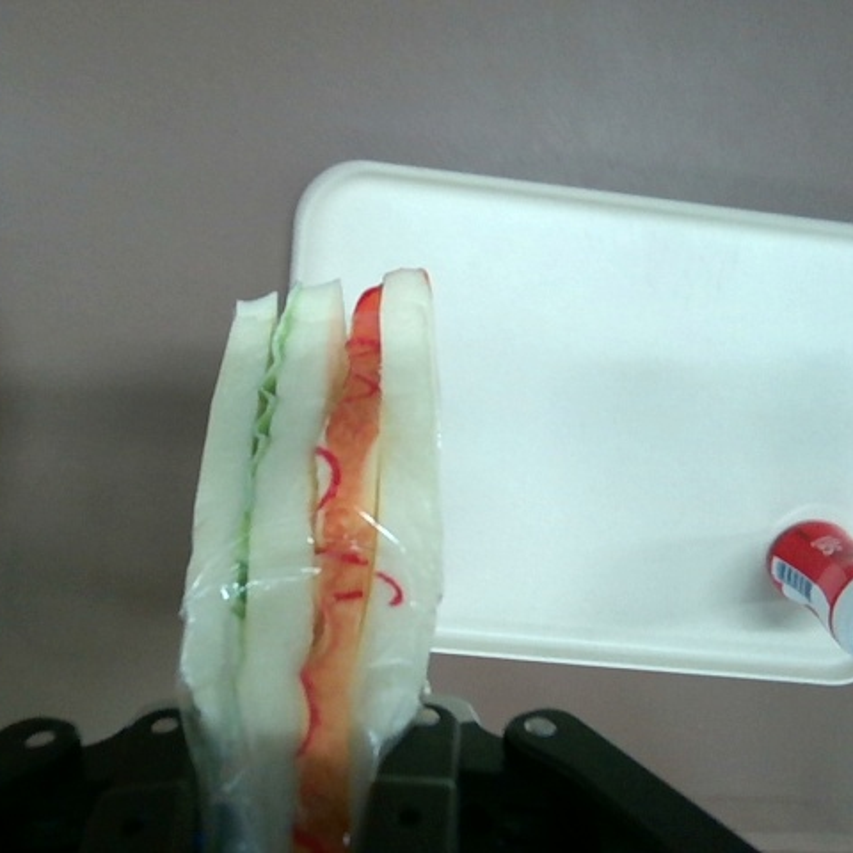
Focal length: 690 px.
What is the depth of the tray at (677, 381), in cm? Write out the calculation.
Physical size ≈ 27.0 cm
Edges: (586, 663), (646, 199)
Size in pixels = √((646 − 586)² + (663 − 199)²) = 468 px
Depth = focal length × physical size ÷ size in pixels = 690 × 27.0 ÷ 468 = 39.8 cm
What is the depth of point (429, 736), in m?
0.112
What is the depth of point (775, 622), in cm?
41.8
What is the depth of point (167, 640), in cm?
41.3
